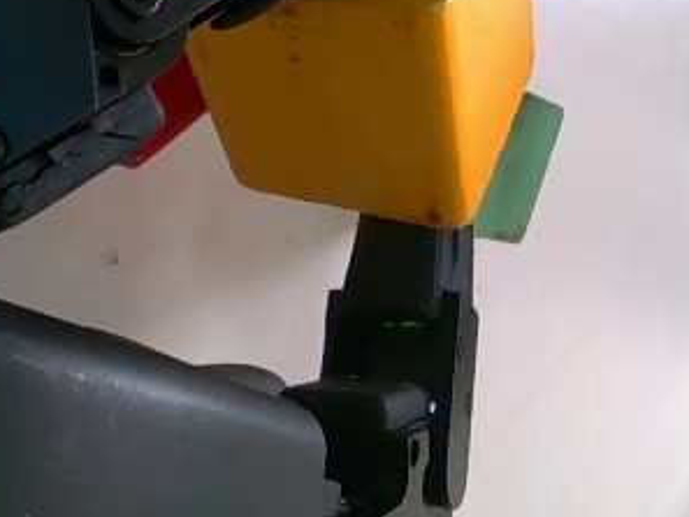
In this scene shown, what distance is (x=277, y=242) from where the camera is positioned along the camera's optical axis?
27.2 centimetres

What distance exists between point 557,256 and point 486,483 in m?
0.114

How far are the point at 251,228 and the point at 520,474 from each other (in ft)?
0.906

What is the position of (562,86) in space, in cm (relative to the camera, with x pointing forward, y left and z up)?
(38.4, -8.9, 7.1)

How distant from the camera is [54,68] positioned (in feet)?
0.276

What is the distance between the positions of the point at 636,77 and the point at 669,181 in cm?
9.8

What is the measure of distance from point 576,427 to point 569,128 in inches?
7.67

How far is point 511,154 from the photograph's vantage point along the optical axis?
240 mm

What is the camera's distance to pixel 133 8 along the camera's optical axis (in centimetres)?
8.8

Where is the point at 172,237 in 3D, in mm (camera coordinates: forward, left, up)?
(238, 45, 6)

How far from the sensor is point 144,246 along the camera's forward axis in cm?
23.1

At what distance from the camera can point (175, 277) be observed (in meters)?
0.244

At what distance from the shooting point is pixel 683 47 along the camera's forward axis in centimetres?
47.4

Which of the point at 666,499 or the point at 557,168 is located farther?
the point at 666,499

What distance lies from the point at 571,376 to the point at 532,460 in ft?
0.159

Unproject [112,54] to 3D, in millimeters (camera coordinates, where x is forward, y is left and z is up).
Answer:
(90, 24, 21)

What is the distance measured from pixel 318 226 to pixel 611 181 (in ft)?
0.722

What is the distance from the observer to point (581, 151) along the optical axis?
0.419m

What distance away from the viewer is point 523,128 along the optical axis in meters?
0.240
